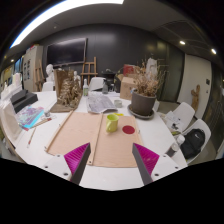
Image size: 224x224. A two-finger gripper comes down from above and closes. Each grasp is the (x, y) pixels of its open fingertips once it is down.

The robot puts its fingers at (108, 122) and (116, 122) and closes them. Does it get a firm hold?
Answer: No

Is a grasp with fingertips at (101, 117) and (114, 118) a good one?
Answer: No

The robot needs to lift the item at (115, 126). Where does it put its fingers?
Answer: [[105, 122], [119, 121]]

